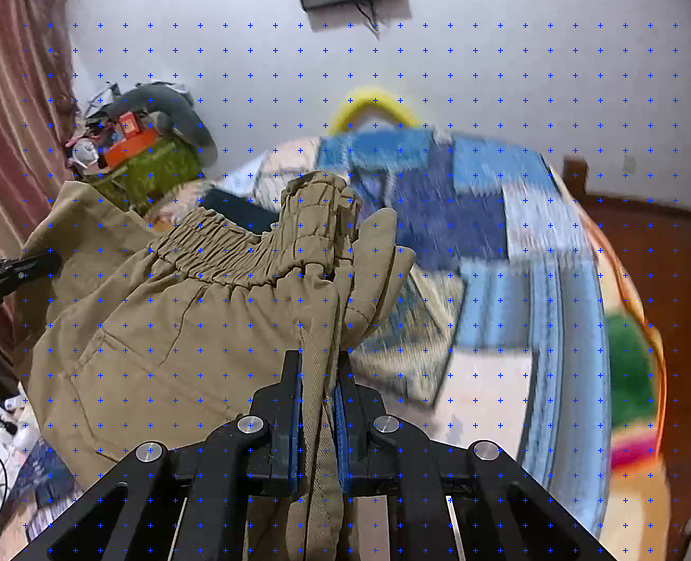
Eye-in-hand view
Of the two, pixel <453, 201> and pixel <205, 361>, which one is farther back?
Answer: pixel <453, 201>
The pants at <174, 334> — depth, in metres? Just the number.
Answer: 0.154
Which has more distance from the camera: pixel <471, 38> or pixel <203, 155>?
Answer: pixel <203, 155>
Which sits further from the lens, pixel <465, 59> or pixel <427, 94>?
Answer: pixel <427, 94>
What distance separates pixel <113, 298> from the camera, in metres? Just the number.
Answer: 0.174
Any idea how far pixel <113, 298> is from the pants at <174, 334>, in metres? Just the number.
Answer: 0.066
